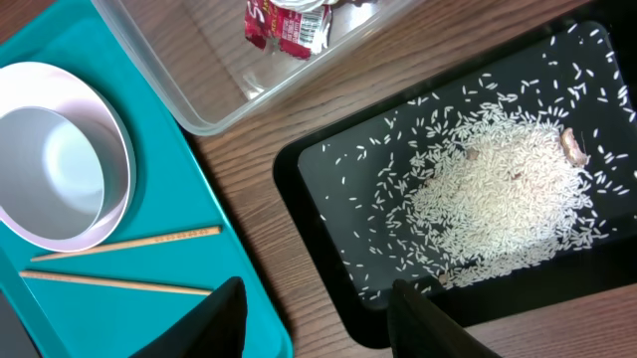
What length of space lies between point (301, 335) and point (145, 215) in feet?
0.66

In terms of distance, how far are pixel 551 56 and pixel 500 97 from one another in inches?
1.76

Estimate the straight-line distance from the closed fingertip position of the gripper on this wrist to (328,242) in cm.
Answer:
20.2

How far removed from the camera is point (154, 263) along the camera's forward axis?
1.114 ft

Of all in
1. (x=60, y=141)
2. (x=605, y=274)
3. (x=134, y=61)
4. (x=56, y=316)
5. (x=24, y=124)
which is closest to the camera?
(x=134, y=61)

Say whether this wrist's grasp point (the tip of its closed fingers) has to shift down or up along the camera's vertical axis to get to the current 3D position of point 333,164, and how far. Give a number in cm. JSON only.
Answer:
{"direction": "up", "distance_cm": 4.6}

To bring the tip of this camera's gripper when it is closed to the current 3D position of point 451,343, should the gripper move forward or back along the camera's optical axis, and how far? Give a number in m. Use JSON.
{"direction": "back", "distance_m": 0.036}

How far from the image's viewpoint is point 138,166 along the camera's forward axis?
319mm

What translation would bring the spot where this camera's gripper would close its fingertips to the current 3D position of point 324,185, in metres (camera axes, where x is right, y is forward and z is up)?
(0.008, 0.192, 0.028)

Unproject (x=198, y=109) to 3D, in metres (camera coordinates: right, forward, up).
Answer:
(-0.109, 0.299, 0.063)

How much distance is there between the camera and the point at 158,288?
0.34m

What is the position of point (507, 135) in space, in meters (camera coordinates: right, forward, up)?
(0.151, 0.252, 0.033)

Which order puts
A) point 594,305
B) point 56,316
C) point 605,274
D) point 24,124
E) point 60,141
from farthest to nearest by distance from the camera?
point 56,316, point 60,141, point 24,124, point 594,305, point 605,274

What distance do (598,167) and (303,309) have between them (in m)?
0.28

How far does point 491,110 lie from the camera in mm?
251

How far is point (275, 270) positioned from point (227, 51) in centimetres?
21.0

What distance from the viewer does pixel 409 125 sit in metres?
0.26

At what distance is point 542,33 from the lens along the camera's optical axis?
0.761 feet

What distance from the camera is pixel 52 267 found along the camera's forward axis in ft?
1.21

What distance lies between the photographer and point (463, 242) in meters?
0.28

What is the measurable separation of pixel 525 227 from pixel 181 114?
0.899 ft

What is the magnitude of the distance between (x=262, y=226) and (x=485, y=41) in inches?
9.65

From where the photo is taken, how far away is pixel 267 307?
32.0 cm

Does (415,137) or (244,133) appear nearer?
(415,137)

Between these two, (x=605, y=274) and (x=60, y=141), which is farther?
(x=60, y=141)

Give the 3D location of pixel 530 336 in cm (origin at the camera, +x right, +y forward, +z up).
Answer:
(19.3, 28.6, -14.3)

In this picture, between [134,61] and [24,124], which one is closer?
[134,61]
